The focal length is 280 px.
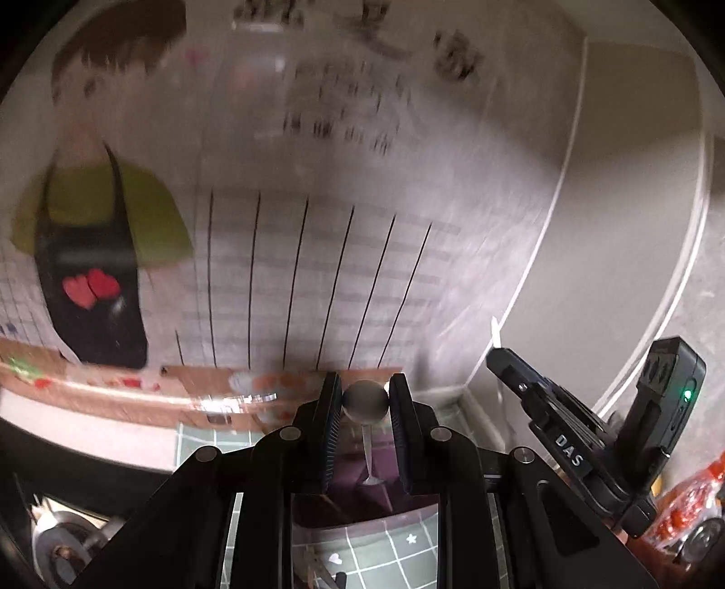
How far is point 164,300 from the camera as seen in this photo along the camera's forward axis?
21.8 cm

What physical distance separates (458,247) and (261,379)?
272mm

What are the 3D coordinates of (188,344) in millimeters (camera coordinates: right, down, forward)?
(-186, 41, 252)

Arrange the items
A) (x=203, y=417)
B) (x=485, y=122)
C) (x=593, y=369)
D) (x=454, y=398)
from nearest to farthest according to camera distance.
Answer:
(x=485, y=122), (x=593, y=369), (x=203, y=417), (x=454, y=398)

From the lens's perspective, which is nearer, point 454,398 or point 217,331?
point 217,331

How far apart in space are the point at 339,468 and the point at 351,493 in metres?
0.03

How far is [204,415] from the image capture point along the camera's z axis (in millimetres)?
297

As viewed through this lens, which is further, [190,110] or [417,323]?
[417,323]

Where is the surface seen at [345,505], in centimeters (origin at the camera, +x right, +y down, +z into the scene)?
(-1.7, 18.1, 20.4)

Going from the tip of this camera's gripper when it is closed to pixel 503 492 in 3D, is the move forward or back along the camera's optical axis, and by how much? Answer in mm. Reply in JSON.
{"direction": "back", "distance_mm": 71}

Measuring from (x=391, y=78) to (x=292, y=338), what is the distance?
26.9cm

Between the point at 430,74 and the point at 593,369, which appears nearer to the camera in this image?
the point at 430,74

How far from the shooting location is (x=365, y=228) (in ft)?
0.80

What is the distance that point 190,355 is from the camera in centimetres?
25.9

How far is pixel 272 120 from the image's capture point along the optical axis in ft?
0.56

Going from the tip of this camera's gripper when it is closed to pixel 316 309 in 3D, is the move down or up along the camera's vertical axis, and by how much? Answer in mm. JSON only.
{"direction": "up", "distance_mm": 31}

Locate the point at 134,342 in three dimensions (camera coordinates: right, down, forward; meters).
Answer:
(-0.251, 0.040, 0.227)

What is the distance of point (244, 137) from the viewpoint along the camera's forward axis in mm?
170

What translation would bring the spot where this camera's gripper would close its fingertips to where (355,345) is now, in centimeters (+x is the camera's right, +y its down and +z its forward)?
(-1.0, 1.0, 18.9)

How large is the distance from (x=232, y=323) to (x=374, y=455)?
7.79 inches

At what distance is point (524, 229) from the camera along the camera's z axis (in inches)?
11.84

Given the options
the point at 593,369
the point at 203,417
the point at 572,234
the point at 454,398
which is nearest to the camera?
the point at 593,369

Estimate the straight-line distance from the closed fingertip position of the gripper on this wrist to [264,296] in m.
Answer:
0.16

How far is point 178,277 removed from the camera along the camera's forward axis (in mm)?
212

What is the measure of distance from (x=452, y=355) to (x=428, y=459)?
338 mm

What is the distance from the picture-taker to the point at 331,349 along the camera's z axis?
0.31m

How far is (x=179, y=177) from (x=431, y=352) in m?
0.35
